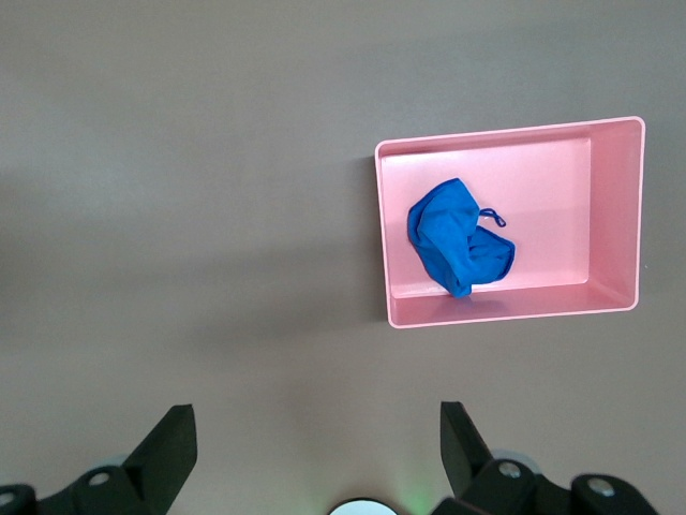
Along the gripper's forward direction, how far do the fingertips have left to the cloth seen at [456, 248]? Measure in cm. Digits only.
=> 39
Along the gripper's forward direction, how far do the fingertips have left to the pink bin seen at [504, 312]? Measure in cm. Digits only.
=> 38
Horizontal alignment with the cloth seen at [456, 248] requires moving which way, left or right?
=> right
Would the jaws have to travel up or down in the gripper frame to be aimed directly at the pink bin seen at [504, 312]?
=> down
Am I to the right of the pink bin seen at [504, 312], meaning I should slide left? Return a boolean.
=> false
